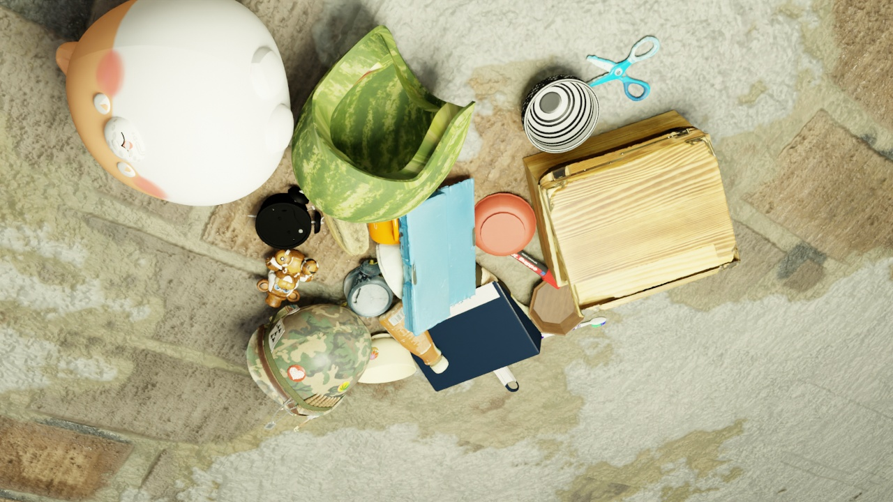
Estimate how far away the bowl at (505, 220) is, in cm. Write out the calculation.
Opposite edges: (505, 192), (505, 256)
Physical span: about 11.2 cm
Apparent span = 256 - 192 = 64 px
Focal length: about 640 px
Depth = focal length * physical span / apparent span = 640 * 11.2 / 64 = 112.0 cm
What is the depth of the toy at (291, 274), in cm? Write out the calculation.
Opposite edges: (300, 251), (267, 304)
Physical span: about 10.7 cm
Apparent span = sqrt((300 - 267)^2 + (304 - 251)^2) = 62 px
Depth = focal length * physical span / apparent span = 640 * 10.7 / 62 = 110.5 cm
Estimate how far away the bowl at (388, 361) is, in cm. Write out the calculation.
Opposite edges: (365, 369), (418, 369)
Physical span: about 10.2 cm
Apparent span = 418 - 365 = 53 px
Depth = focal length * physical span / apparent span = 640 * 10.2 / 53 = 123.2 cm
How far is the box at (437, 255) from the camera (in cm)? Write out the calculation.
Opposite edges: (472, 179), (414, 334)
Physical span: about 27.5 cm
Apparent span = sqrt((472 - 414)^2 + (334 - 179)^2) = 165 px
Depth = focal length * physical span / apparent span = 640 * 27.5 / 165 = 106.7 cm
